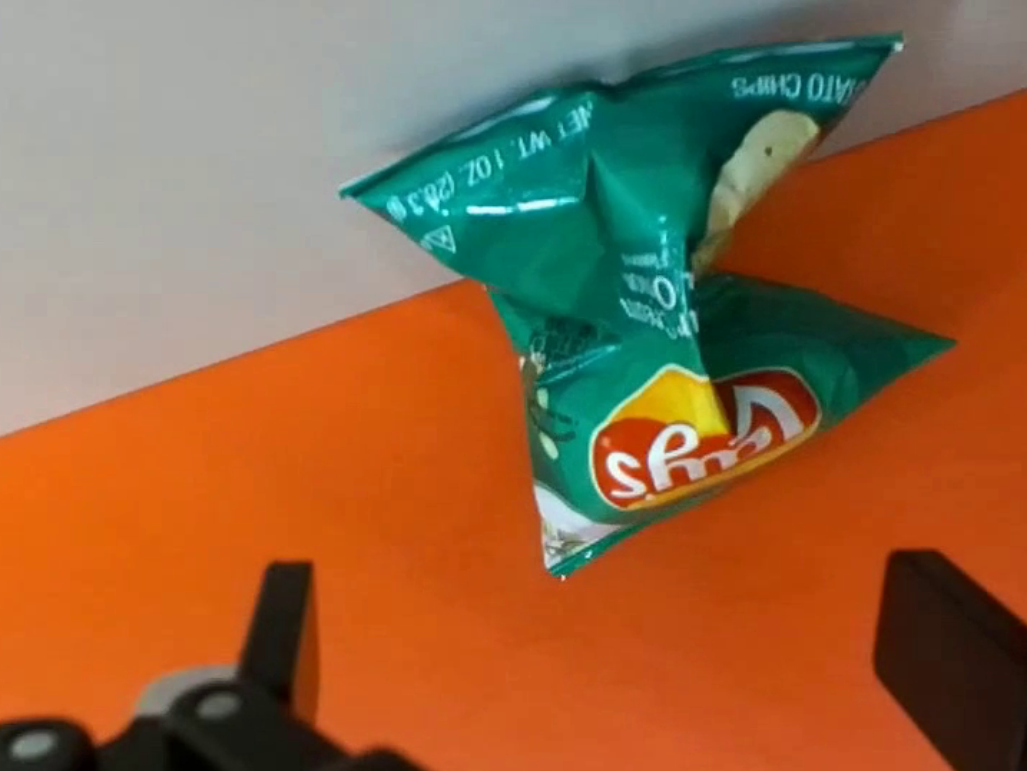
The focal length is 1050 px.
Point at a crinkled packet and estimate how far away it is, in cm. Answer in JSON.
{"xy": [693, 364], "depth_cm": 24.4}
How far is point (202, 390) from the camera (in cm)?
39.1
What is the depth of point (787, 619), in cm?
30.2
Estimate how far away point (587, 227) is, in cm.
24.6
